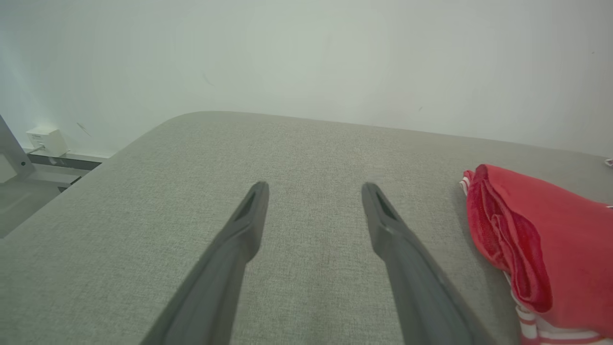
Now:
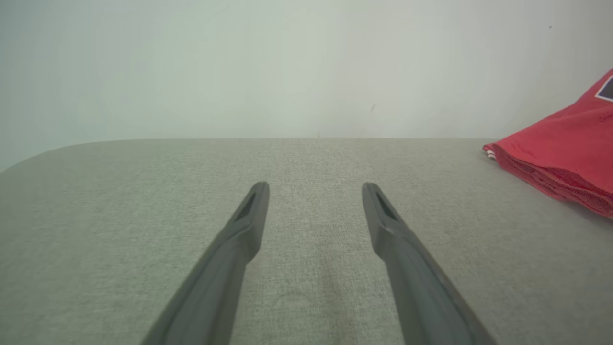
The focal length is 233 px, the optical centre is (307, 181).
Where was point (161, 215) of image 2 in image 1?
[282, 154]
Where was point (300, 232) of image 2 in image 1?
[364, 172]
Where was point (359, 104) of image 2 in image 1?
[410, 106]
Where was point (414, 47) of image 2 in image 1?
[465, 62]
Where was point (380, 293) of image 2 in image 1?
[408, 203]
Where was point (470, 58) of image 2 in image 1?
[516, 75]
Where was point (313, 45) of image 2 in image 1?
[379, 55]
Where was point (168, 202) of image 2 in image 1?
[284, 149]
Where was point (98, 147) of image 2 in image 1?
[225, 115]
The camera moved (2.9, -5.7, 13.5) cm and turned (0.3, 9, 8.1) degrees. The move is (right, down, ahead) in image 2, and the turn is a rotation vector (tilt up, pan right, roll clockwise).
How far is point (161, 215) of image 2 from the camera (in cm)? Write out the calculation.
In image 1: (282, 154)
Lens distortion: small
Corrected for the turn = (282, 154) rotated by (-0.3, -9, -8.1) degrees = (241, 161)
Parallax in x = 241 - 161 = 80 px
Pixels from centre = 241 - 307 = -66 px
Depth = (focal length * move right - pixels from centre * move ahead) / parallax = (233 * 2.9 - (-66) * 13.5) / 80 = (675.7 - (-891)) / 80 = 1566.7 / 80 = 19.6 cm
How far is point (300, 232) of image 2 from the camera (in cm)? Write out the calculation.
In image 1: (364, 172)
Lens distortion: small
Corrected for the turn = (364, 172) rotated by (-0.3, -9, -8.1) degrees = (325, 168)
Parallax in y = 168 - 232 = -64 px
Pixels from centre = 168 - 181 = -13 px
Depth = (focal length * move down - pixels from centre * move ahead) / parallax = (233 * (-5.7) - (-13) * 13.5) / (-64) = (-1328.1 - (-175.5)) / (-64) = -1152.6 / (-64) = 18.0 cm
